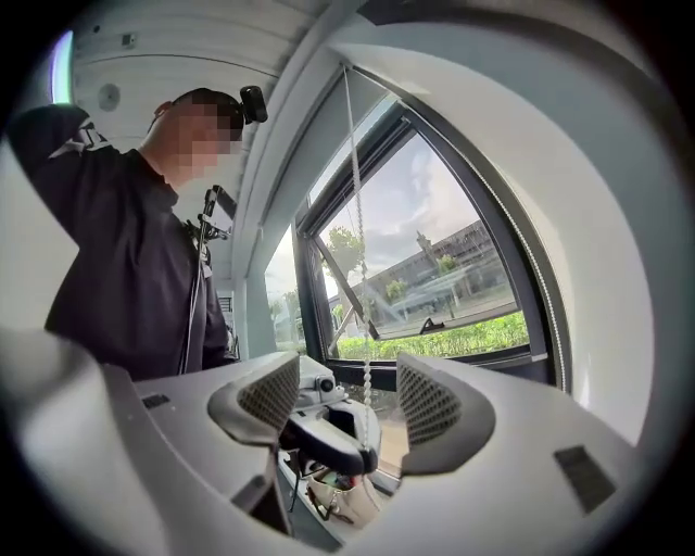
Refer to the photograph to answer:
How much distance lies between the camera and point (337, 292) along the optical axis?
3.274 ft

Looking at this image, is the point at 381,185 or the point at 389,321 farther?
the point at 389,321

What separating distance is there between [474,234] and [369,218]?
0.449 metres

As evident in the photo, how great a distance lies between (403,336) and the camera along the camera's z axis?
83.2 centimetres

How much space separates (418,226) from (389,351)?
70.9 centimetres

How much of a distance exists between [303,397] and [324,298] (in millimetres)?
746

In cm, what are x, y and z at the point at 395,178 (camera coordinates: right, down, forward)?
(19.7, -40.0, 60.9)

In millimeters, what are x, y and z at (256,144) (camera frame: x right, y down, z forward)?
(-775, -1107, 1070)

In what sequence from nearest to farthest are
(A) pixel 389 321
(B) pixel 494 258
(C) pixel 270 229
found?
(B) pixel 494 258 < (A) pixel 389 321 < (C) pixel 270 229

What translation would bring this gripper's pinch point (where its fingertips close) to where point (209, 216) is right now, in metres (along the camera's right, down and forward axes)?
(-0.278, -0.173, 0.160)

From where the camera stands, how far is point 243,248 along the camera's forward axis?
2240 millimetres

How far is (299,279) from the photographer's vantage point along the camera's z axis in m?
0.910

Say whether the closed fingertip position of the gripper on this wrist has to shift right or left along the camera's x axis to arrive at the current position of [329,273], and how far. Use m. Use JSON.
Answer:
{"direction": "left", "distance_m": 0.104}

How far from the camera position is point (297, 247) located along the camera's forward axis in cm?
97.2

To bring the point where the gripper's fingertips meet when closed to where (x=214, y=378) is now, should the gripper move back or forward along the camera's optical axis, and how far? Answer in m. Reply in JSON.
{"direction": "back", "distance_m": 0.050}

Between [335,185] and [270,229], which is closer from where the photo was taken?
[335,185]

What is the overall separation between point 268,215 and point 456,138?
1.747 meters

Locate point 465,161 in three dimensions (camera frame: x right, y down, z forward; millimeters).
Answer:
(267, -260, 282)

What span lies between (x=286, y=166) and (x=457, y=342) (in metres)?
1.700

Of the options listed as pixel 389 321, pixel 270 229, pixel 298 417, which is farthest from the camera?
pixel 270 229

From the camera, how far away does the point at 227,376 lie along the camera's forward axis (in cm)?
6.1

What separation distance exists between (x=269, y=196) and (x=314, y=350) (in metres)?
1.487

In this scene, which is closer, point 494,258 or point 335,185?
point 494,258

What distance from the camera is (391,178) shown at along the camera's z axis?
621mm

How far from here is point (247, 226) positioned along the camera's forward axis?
186.8 cm

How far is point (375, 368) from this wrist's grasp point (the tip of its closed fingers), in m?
0.477

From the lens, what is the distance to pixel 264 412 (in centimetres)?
6.8
